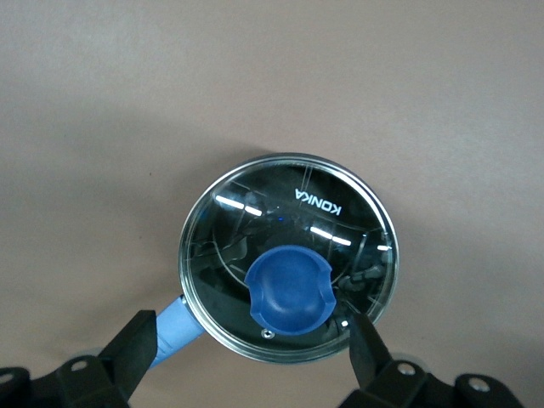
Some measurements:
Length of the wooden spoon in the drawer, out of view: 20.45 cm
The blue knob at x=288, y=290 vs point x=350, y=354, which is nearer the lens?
It looks like point x=350, y=354 is nearer.

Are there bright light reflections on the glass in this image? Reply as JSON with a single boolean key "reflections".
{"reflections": true}

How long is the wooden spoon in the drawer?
The wooden spoon in the drawer is 20.45 cm long.

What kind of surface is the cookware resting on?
It is resting on a plain, beige-grey surface.

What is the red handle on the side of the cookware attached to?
The handle is light blue, not red; it's attached to the pan.

